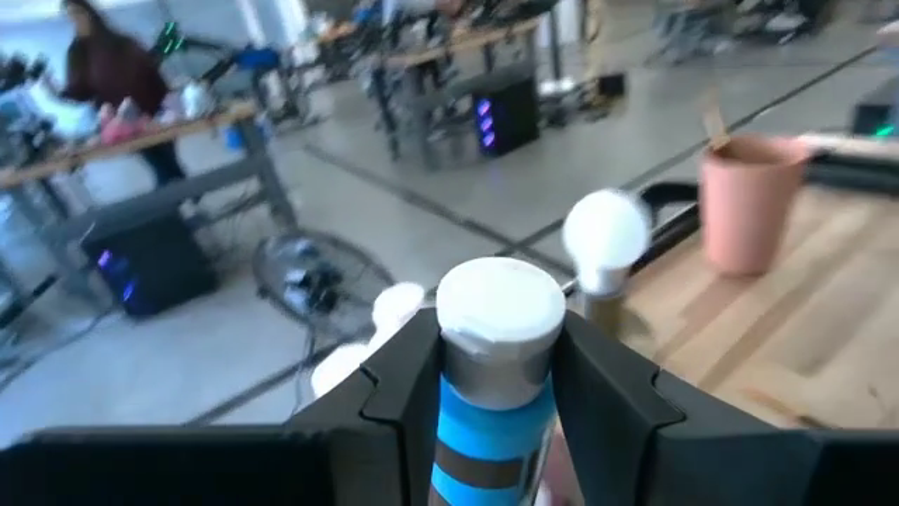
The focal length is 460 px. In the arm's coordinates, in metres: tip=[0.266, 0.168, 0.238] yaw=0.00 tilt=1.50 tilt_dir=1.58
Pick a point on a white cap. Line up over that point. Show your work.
White cap: pixel (495, 316)
Going straight down, the gripper lands at: (494, 335)
Gap right in the image ≈ 0.000 m
Gap up in the image ≈ -0.014 m, after correcting for the viewing angle (in raw pixels, the point is above the landing spot)
Image right, in the arm's axes = (cos(yaw), sin(yaw)) = (cos(0.00), sin(0.00)) = (1.000, 0.000)
Image up, in the arm's axes = (-sin(yaw), cos(yaw)) = (0.000, 1.000)
Move = gap right × image right + gap up × image up = 0.000 × (1.000, 0.000) + (-0.014) × (0.000, 1.000) = (0.000, -0.014) m
New position = tip + move = (0.266, 0.168) + (0.000, -0.014) = (0.266, 0.154) m
Distance to move = √(0.000² + (-0.014)²) = 0.014 m
Lined up to begin with (within 0.02 m)? 0.014 < 0.02, so yes
